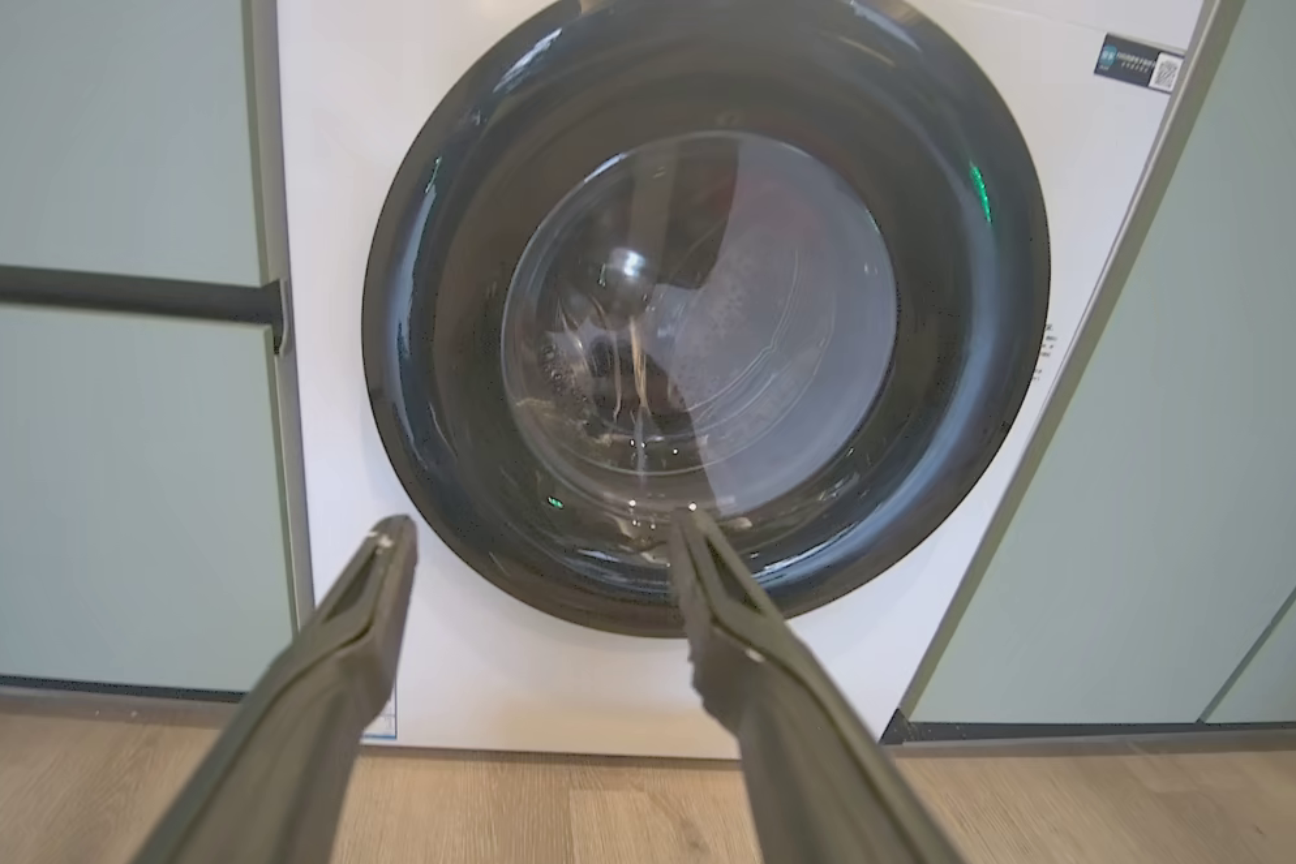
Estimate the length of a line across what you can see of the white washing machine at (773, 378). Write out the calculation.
Physical size ≈ 60.3 cm
Edges: (299, 378), (1054, 378)
Size in the image = 1054 − 299 = 755 px
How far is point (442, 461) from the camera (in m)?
0.497
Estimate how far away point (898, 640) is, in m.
0.637
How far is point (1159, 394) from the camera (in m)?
0.549
